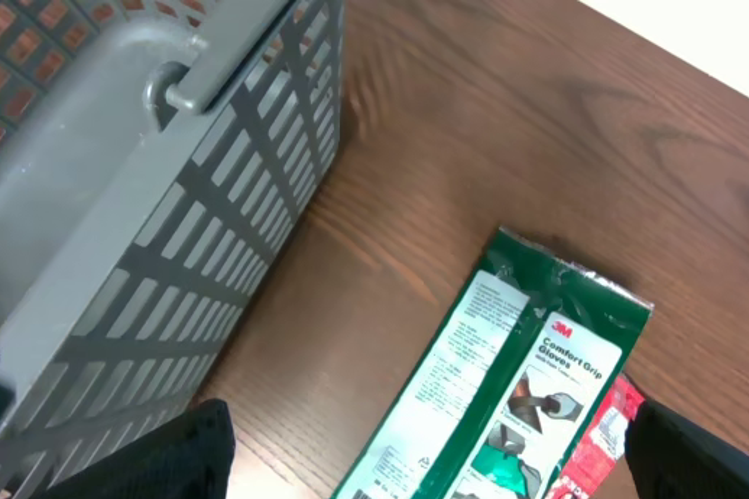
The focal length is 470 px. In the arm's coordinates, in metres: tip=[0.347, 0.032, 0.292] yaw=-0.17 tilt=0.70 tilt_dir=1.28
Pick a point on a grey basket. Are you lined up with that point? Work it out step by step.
Grey basket: pixel (145, 167)
Spot straight below the gripper: (386, 388)
Gap right in the picture ≈ -0.092 m
Gap up in the picture ≈ 0.080 m
Picture right, in the arm's axes = (cos(yaw), sin(yaw)) = (cos(-0.17), sin(-0.17)) = (0.986, -0.169)
Picture up, in the arm's axes = (-sin(yaw), cos(yaw)) = (0.169, 0.986)
Move = gap right × picture right + gap up × picture up = -0.092 × (0.986, -0.169) + 0.080 × (0.169, 0.986) = (-0.077, 0.094) m
Goal = tip + move = (0.347, 0.032) + (-0.077, 0.094) = (0.270, 0.126) m
Distance to move = √((-0.077)² + 0.094²) = 0.122 m
Lined up (within 0.02 m)? 0.122 ≥ 0.02, so no
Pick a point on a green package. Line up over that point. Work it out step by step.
Green package: pixel (479, 431)
Spot straight below the gripper: (386, 388)
Gap right in the picture ≈ 0.070 m
Gap up in the picture ≈ -0.030 m
Picture right, in the arm's axes = (cos(yaw), sin(yaw)) = (cos(-0.17), sin(-0.17)) = (0.986, -0.169)
Picture up, in the arm's axes = (-sin(yaw), cos(yaw)) = (0.169, 0.986)
Move = gap right × picture right + gap up × picture up = 0.070 × (0.986, -0.169) + (-0.030) × (0.169, 0.986) = (0.064, -0.041) m
Goal = tip + move = (0.347, 0.032) + (0.064, -0.041) = (0.411, -0.009) m
Distance to move = √(0.064² + (-0.041)²) = 0.076 m
Already lined up (within 0.02 m)? 0.076 ≥ 0.02, so no
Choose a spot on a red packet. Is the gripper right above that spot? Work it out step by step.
Red packet: pixel (595, 456)
Spot straight below the gripper: (386, 388)
Gap right in the picture ≈ 0.159 m
Gap up in the picture ≈ -0.048 m
Picture right, in the arm's axes = (cos(yaw), sin(yaw)) = (cos(-0.17), sin(-0.17)) = (0.986, -0.169)
Picture up, in the arm's axes = (-sin(yaw), cos(yaw)) = (0.169, 0.986)
Move = gap right × picture right + gap up × picture up = 0.159 × (0.986, -0.169) + (-0.048) × (0.169, 0.986) = (0.149, -0.074) m
Goal = tip + move = (0.347, 0.032) + (0.149, -0.074) = (0.496, -0.042) m
Distance to move = √(0.149² + (-0.074)²) = 0.166 m
Lined up (within 0.02 m)? 0.166 ≥ 0.02, so no
